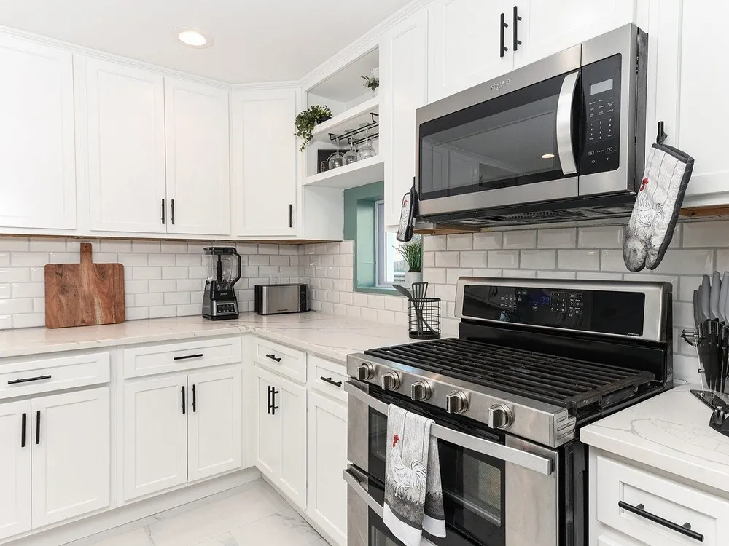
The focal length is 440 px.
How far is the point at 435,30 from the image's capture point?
1764 mm

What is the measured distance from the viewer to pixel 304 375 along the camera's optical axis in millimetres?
2039

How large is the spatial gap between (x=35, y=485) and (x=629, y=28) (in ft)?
8.96

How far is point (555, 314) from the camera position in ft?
5.05

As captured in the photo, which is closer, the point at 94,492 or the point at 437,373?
the point at 437,373

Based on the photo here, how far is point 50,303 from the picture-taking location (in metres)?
2.43

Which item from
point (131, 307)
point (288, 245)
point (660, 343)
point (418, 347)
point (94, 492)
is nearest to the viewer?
point (660, 343)

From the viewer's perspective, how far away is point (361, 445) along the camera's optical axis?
1.55 metres

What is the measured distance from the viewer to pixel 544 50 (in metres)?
1.36

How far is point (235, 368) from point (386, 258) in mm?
1111

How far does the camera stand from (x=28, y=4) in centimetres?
190

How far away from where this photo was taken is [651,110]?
3.76 ft

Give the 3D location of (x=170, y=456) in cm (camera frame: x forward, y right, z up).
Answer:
(228, -100, -95)

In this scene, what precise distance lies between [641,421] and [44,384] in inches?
87.8

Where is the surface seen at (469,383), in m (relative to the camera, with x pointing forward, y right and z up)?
(1.17, 0.28, -0.29)

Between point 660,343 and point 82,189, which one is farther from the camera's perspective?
point 82,189

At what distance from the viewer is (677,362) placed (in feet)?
4.47

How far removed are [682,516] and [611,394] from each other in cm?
30

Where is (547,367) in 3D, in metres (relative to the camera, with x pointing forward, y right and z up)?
(1.34, 0.55, -0.29)

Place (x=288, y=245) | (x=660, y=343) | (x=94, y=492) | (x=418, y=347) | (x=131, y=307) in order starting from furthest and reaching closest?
(x=288, y=245)
(x=131, y=307)
(x=94, y=492)
(x=418, y=347)
(x=660, y=343)

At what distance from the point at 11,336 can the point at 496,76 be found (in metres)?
2.47

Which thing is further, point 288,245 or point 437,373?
point 288,245

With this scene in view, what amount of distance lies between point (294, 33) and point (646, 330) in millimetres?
1984
